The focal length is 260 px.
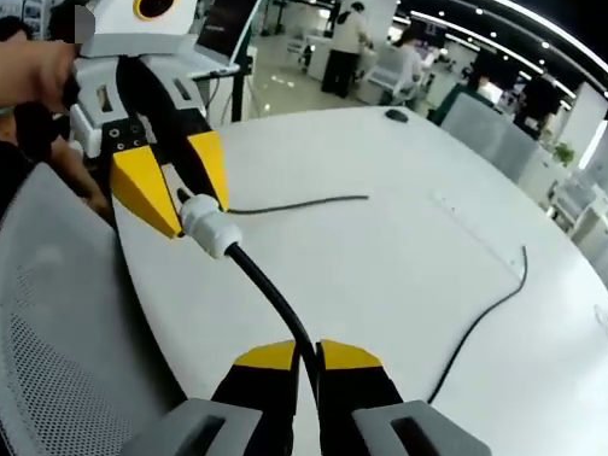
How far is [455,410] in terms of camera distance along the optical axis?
22.1cm

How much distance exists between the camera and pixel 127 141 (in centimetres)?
9.8

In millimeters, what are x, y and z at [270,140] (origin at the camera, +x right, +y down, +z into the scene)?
(-77, -204, 569)

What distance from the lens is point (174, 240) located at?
1.082 ft

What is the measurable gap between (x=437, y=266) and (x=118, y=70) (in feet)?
1.573

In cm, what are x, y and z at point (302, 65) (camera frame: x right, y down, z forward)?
(-1.8, -283.9, 382.9)

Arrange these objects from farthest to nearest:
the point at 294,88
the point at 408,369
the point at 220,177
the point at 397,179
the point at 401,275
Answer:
the point at 294,88 > the point at 397,179 > the point at 401,275 > the point at 408,369 > the point at 220,177

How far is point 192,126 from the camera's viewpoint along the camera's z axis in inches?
5.05

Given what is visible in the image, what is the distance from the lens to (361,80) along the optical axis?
3.012 m

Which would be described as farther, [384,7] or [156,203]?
[384,7]

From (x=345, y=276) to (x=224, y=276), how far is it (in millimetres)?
162

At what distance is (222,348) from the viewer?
248mm

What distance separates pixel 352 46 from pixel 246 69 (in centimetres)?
304.3

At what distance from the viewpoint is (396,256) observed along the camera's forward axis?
15.37 inches

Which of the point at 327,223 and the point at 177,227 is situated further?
the point at 327,223

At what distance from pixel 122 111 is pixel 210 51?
636mm

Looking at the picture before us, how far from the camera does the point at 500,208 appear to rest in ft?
1.976

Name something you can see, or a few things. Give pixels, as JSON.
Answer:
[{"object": "thin black cable", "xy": [269, 293]}]
